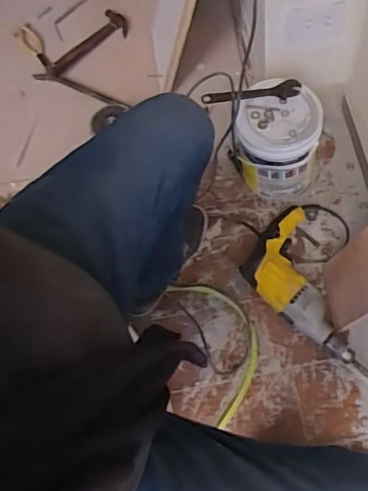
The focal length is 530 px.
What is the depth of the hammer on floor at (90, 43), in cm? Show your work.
Endpoints: (52, 67), (128, 20)
True size ~ 22.4 cm
Apparent size = sqrt((128 - 52)**2 + (67 - 20)**2) = 89 px
Distance from the camera = focal length * true size / apparent size = 530 * 22.4 / 89 = 133.4 cm
